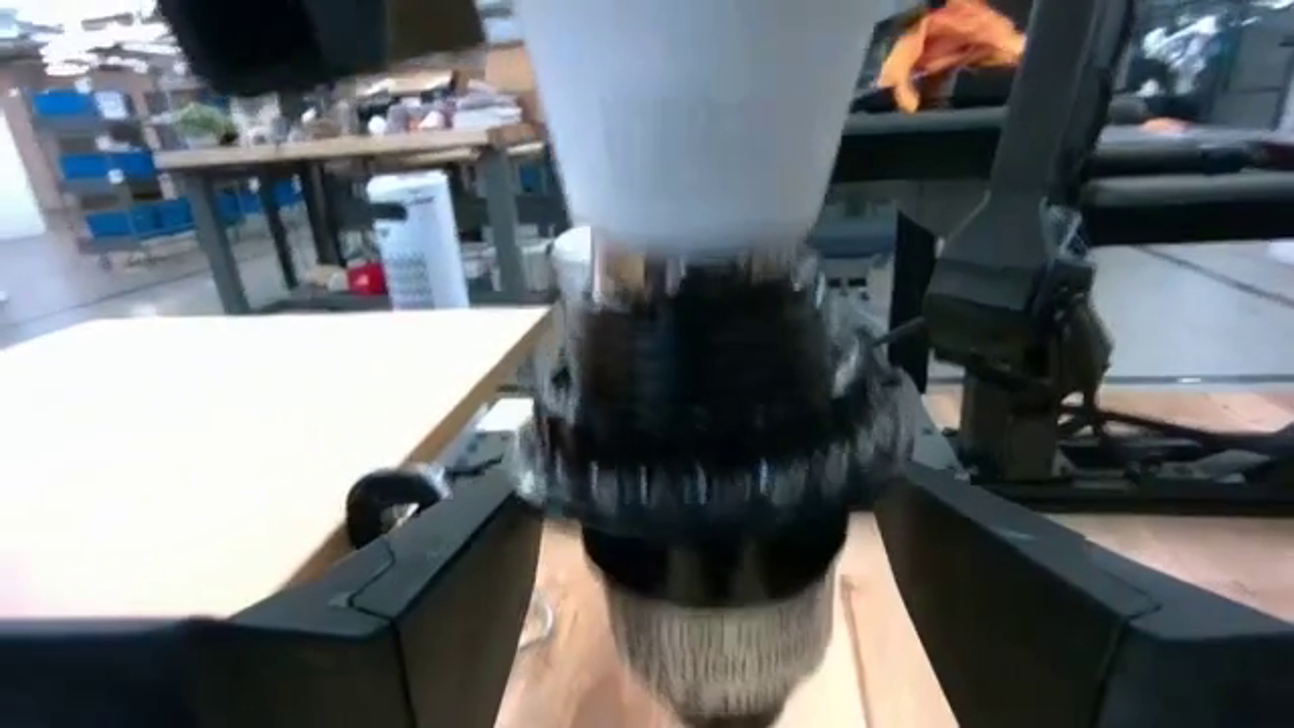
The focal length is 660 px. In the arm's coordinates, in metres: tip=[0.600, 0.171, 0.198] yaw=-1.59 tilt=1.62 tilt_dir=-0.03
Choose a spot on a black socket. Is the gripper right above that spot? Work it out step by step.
Black socket: pixel (696, 423)
Spot straight below the gripper: below the image
Gap right in the image ≈ -0.003 m
Gap up in the image ≈ -0.024 m, after correcting for the viewing angle (in raw pixels, the point is above the landing spot)
Image right, in the arm's axes = (cos(yaw), sin(yaw)) = (cos(-1.59), sin(-1.59)) = (-0.019, -1.000)
Image up, in the arm's axes = (-sin(yaw), cos(yaw)) = (1.000, -0.019)
Move = gap right · image right + gap up · image up = -0.003 · (-0.019, -1.000) + (-0.024) · (1.000, -0.019) = (-0.024, 0.003) m
Target = tip + move = (0.600, 0.171) + (-0.024, 0.003) = (0.576, 0.174) m
Length of the move = √((-0.024)² + 0.003²) = 0.024 m
Lined up (within 0.02 m)? 0.024 ≥ 0.02, so no
